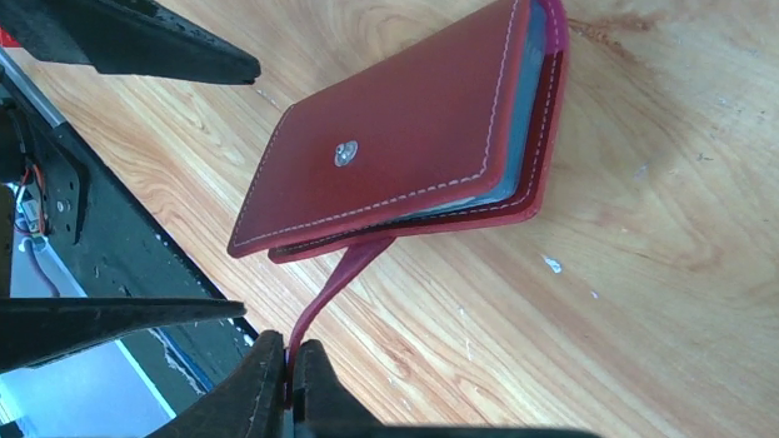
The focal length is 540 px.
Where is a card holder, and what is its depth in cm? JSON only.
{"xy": [409, 154], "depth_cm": 13.5}
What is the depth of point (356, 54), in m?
0.206
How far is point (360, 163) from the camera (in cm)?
15.0
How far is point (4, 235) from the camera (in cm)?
16.7
